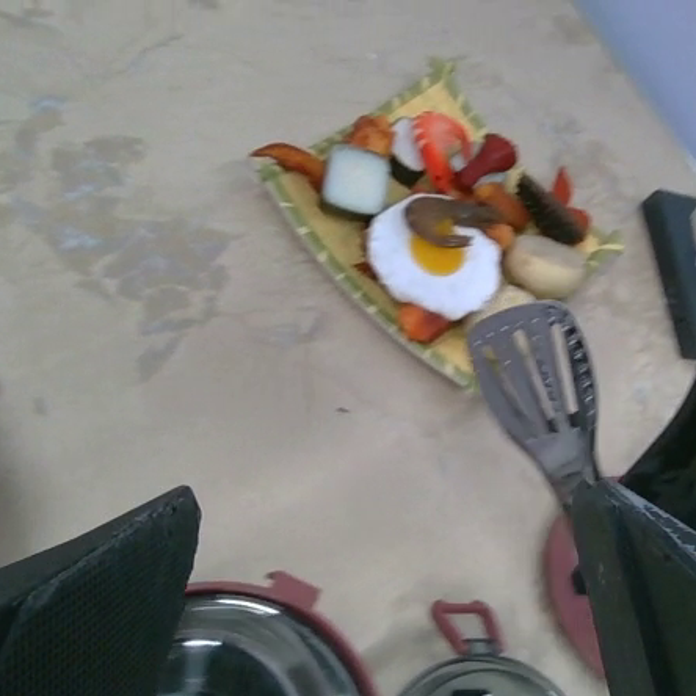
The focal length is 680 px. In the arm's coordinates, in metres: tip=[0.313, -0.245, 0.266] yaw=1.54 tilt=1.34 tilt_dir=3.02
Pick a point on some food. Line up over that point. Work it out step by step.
Food: pixel (546, 265)
Where the gripper would land: (268, 605)
Gap right in the image ≈ 0.172 m
Gap up in the image ≈ 0.248 m
Image right, in the arm's axes = (cos(yaw), sin(yaw)) = (cos(1.54), sin(1.54)) = (0.031, 1.000)
Image up, in the arm's axes = (-sin(yaw), cos(yaw)) = (-1.000, 0.031)
Move = gap right × image right + gap up × image up = 0.172 × (0.031, 1.000) + 0.248 × (-1.000, 0.031) = (-0.243, 0.180) m
Goal = tip + move = (0.313, -0.245) + (-0.243, 0.180) = (0.070, -0.065) m
Length of the move = √((-0.243)² + 0.180²) = 0.302 m
Lined up already (within 0.02 m)? 0.302 ≥ 0.02, so no
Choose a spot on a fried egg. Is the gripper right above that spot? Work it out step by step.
Fried egg: pixel (439, 278)
Where the gripper would land: (268, 605)
Gap right in the image ≈ 0.094 m
Gap up in the image ≈ 0.220 m
Image right, in the arm's axes = (cos(yaw), sin(yaw)) = (cos(1.54), sin(1.54)) = (0.031, 1.000)
Image up, in the arm's axes = (-sin(yaw), cos(yaw)) = (-1.000, 0.031)
Move = gap right × image right + gap up × image up = 0.094 × (0.031, 1.000) + 0.220 × (-1.000, 0.031) = (-0.217, 0.101) m
Goal = tip + move = (0.313, -0.245) + (-0.217, 0.101) = (0.096, -0.144) m
Length of the move = √((-0.217)² + 0.101²) = 0.239 m
Lined up (within 0.02 m)? 0.239 ≥ 0.02, so no
